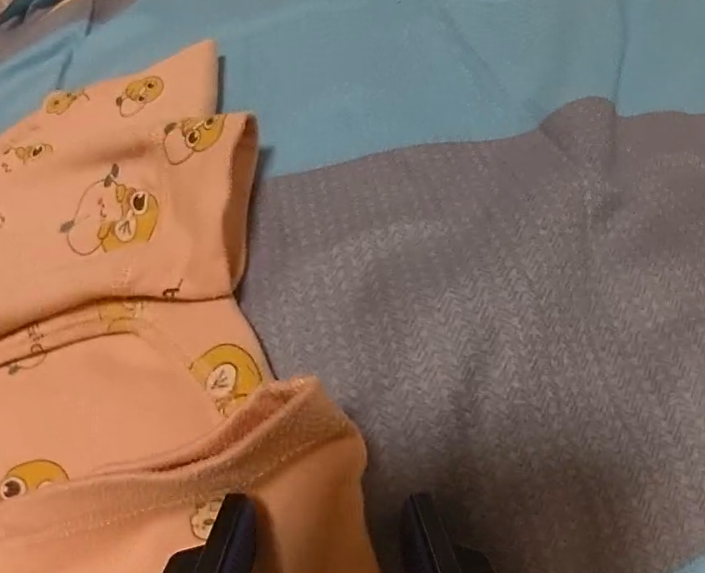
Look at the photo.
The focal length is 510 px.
the spot at pixel [24, 90] depth estimate (cm):
29.4
the spot at pixel [109, 57] depth estimate (cm):
28.9
the spot at pixel [597, 184] depth estimate (cm):
16.5
the spot at pixel [170, 189] depth estimate (cm):
18.3
the spot at pixel [440, 334] depth estimate (cm):
14.3
the spot at pixel [80, 355] depth estimate (cm):
15.8
the spot at pixel [440, 334] to the spot at pixel [597, 184] dist (cm):
8.3
